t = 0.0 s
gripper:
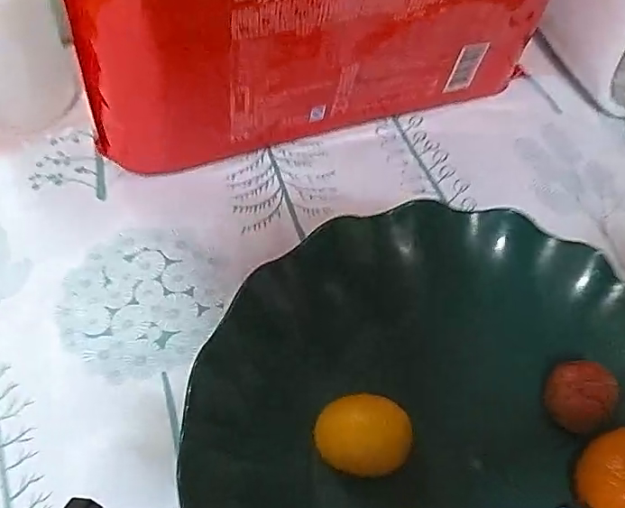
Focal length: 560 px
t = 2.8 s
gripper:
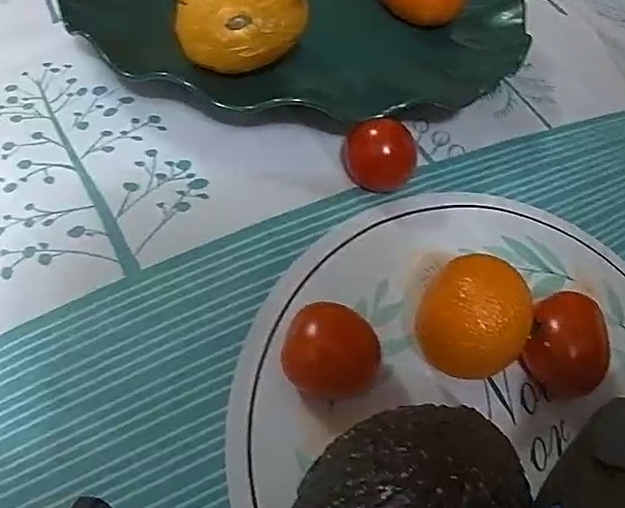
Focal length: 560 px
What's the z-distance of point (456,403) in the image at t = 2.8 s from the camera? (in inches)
6.8 in

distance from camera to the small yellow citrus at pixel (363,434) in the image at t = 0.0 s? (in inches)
7.5 in

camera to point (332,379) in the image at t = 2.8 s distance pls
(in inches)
6.0 in

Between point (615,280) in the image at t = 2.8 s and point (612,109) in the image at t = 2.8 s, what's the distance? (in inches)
5.0 in

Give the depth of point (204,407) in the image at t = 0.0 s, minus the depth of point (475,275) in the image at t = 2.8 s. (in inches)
1.7 in

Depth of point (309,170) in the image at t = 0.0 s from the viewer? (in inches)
12.4 in

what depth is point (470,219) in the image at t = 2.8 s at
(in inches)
8.5 in

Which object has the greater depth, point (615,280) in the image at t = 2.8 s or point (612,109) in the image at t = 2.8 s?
point (612,109) in the image at t = 2.8 s

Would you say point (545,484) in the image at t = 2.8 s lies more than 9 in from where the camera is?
nope

